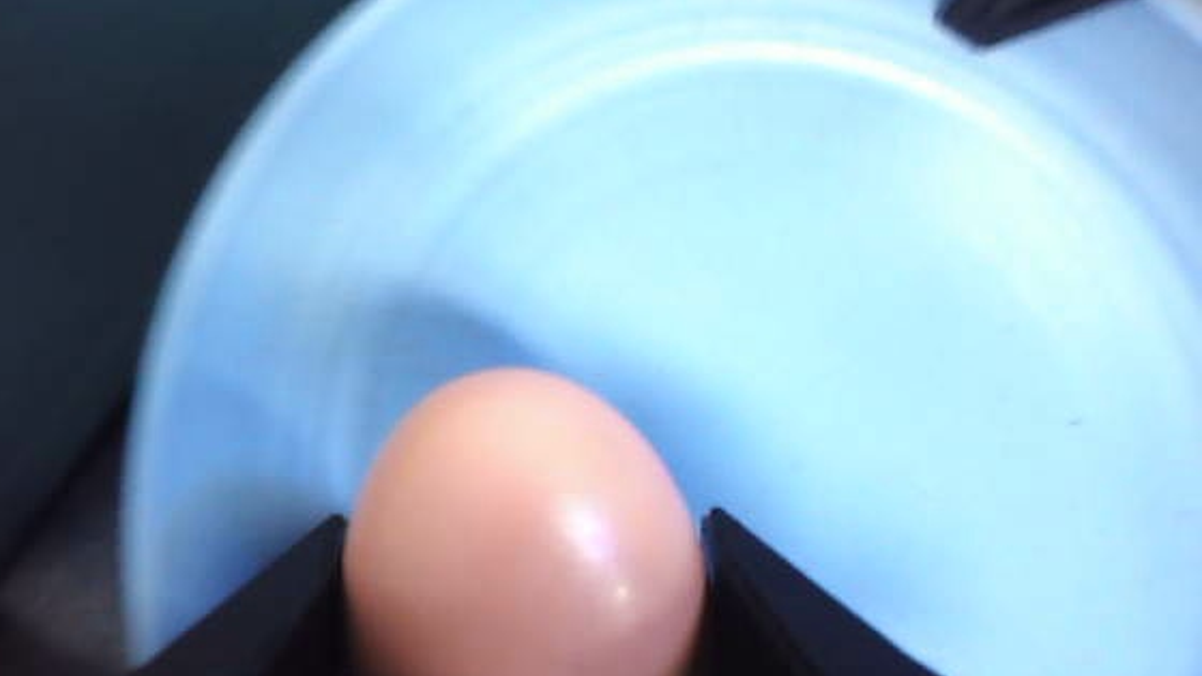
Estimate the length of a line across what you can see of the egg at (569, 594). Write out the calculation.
True size ≈ 4.0 cm
Edges: (346, 594), (705, 594)
Size in the image = 705 - 346 = 359 px
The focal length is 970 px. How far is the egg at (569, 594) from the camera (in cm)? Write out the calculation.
Distance from the camera = focal length * true size / size in the image = 970 * 4.0 / 359 = 10.8 cm
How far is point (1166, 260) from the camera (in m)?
0.18
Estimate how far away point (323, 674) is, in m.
0.11
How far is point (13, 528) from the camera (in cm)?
20.0
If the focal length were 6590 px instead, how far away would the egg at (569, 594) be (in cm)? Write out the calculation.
Distance from the camera = focal length * true size / size in the image = 6590 * 4.0 / 359 = 73.4 cm
